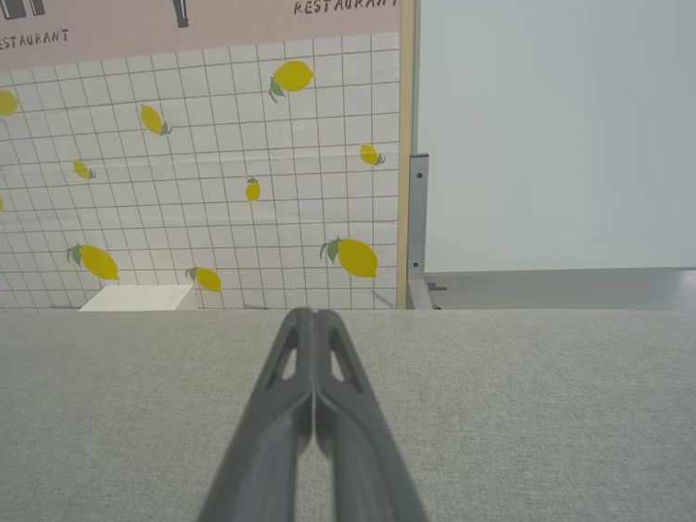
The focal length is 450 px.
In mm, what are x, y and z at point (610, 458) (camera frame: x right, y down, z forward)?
(152, 115, 273)

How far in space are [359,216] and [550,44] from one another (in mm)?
471

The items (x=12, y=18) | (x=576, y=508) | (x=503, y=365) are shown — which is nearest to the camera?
(x=576, y=508)

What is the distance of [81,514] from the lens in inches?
8.97

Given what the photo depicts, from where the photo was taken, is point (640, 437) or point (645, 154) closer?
point (640, 437)

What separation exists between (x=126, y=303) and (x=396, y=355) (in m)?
0.709

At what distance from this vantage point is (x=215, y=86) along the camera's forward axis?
2.540 feet

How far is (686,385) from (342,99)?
24.21 inches

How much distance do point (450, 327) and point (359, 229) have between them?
47.9 cm

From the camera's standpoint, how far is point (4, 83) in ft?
2.558

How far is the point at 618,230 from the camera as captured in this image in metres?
1.022

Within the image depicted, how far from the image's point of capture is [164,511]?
231mm

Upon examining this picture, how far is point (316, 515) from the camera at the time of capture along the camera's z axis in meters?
0.232

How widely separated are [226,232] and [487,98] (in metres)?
0.572

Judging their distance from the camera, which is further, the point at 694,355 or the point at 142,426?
the point at 694,355

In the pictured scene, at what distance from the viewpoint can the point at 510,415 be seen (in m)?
0.303

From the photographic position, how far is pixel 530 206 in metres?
1.009

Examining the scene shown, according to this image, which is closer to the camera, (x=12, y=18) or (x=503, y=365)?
(x=503, y=365)

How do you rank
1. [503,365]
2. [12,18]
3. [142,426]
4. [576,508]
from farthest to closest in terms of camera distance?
[12,18]
[503,365]
[142,426]
[576,508]

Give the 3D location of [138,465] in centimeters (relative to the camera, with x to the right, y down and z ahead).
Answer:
(-12.7, 12.5, 25.8)

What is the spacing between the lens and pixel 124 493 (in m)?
0.240

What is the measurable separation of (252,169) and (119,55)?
298mm

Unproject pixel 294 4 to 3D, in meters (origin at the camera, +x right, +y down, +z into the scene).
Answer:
(-0.084, -0.404, 0.719)
